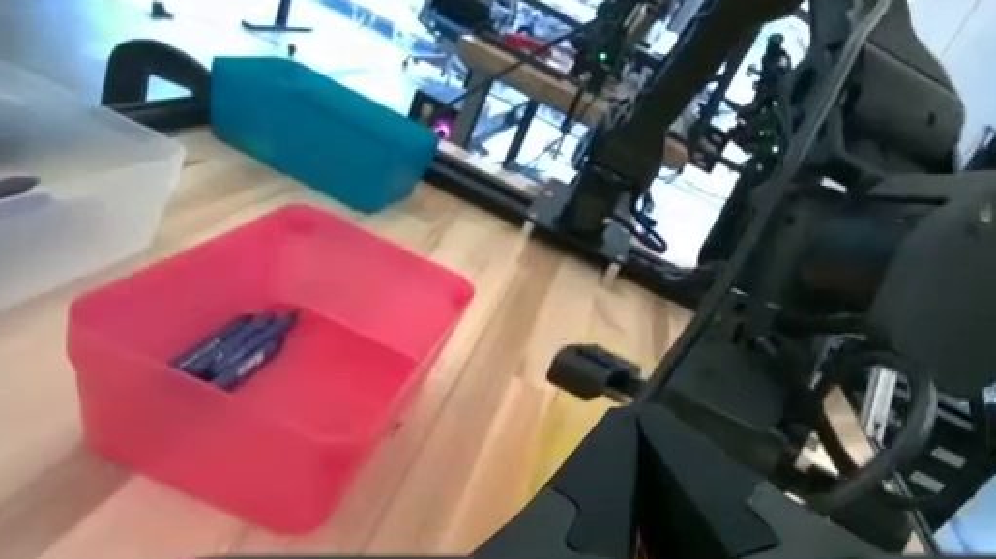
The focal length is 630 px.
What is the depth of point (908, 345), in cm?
21.2
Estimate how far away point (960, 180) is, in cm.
21.9
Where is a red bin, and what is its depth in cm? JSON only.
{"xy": [260, 449], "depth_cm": 24.7}
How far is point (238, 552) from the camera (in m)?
0.26
